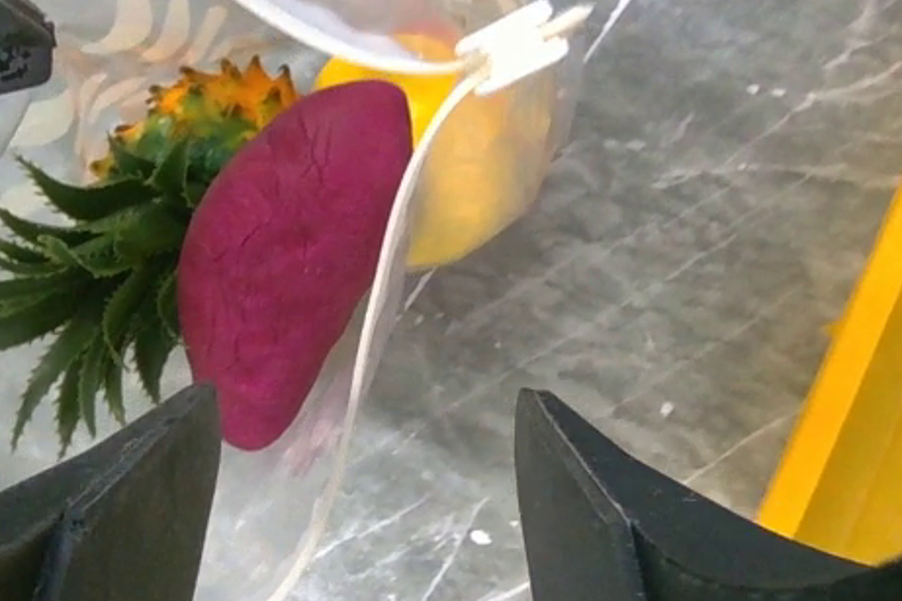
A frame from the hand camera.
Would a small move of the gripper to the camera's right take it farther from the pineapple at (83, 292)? yes
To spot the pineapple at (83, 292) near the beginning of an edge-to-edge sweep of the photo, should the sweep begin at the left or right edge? left
